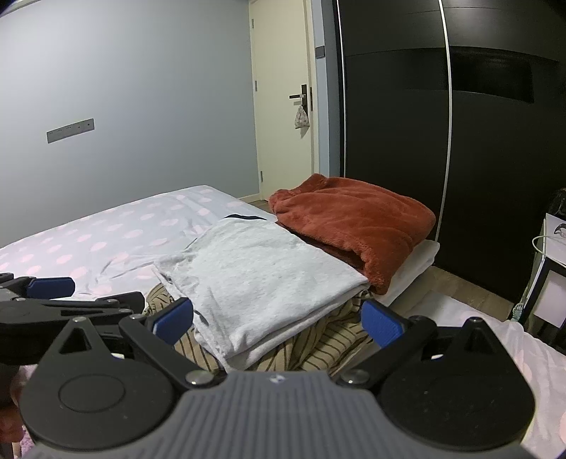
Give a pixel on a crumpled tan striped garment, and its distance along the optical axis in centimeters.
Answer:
[318, 343], 30.0 centimeters

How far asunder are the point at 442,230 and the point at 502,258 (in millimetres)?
349

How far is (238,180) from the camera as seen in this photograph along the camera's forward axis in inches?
81.18

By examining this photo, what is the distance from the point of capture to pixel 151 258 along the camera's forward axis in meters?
0.663

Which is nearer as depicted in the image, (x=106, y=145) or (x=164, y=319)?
(x=164, y=319)

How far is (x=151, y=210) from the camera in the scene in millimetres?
1035

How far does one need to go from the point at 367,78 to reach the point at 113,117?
1640 mm

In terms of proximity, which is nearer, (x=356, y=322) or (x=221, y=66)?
(x=356, y=322)

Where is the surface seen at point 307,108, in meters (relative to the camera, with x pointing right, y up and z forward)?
(0.145, 0.805, 1.436)

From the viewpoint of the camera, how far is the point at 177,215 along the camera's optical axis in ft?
3.153

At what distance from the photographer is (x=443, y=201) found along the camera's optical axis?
1060 mm

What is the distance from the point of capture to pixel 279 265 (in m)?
0.362

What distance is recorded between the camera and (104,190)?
61.54 inches

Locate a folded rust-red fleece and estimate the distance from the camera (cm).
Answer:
(353,222), 40.5 cm

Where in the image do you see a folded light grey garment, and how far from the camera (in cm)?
(261,276), 34.4 cm

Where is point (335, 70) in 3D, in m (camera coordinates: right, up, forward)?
(0.292, 0.969, 1.234)

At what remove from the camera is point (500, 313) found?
98.0 cm

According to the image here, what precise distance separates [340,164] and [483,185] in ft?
2.760

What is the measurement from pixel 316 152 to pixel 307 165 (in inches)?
4.62

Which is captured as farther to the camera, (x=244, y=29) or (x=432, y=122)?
(x=244, y=29)
